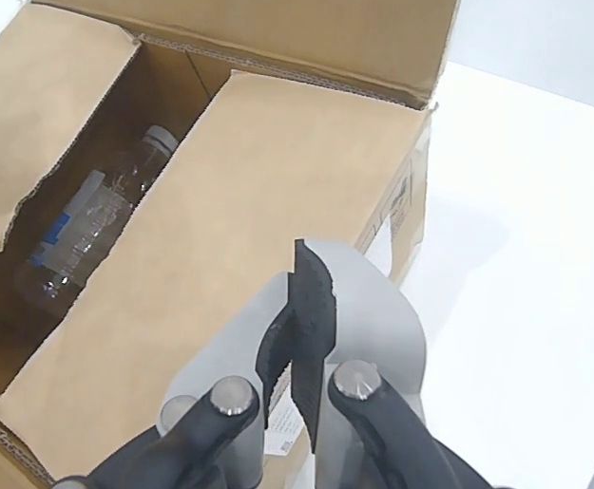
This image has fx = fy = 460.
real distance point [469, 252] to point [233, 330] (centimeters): 28
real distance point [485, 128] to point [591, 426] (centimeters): 24
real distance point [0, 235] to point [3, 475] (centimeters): 14
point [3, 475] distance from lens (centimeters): 19
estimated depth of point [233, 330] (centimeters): 10
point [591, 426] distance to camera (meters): 0.28
